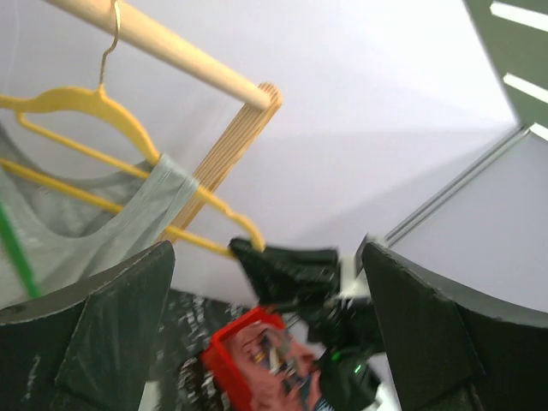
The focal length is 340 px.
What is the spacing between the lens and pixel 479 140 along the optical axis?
888 mm

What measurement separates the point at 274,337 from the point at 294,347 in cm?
7.5

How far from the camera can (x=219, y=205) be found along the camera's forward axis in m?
0.349

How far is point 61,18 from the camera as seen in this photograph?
0.453 m

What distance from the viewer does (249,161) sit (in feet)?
2.325

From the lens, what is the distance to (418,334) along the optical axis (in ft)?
0.313

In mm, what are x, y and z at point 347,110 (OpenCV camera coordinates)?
(151, -205, 699)

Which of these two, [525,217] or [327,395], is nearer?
[327,395]

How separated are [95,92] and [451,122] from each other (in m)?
0.798

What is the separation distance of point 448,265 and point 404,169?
0.979ft

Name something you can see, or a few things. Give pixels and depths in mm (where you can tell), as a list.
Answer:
- grey strap (141, 223): 352 mm
- hanger (86, 103)

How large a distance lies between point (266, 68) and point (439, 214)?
2.260ft

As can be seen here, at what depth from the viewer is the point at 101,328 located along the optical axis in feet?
0.278

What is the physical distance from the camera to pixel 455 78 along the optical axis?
0.725m

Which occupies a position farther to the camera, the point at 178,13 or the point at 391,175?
the point at 391,175

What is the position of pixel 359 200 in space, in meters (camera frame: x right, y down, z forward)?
(0.227, -0.021, 0.904)

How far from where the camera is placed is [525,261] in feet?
2.665
